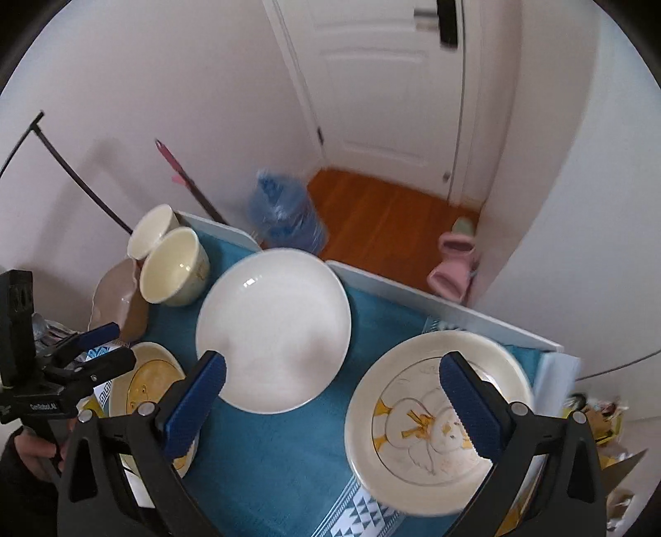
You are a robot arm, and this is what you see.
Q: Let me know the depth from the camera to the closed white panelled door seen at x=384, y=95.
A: ~0.856 m
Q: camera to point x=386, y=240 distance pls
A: ~1.165 m
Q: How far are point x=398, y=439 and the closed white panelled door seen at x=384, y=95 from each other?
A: ~1.159 m
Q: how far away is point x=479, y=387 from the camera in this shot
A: ~0.075 m
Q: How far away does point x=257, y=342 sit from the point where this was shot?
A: ~0.272 m
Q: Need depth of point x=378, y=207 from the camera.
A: ~1.264 m
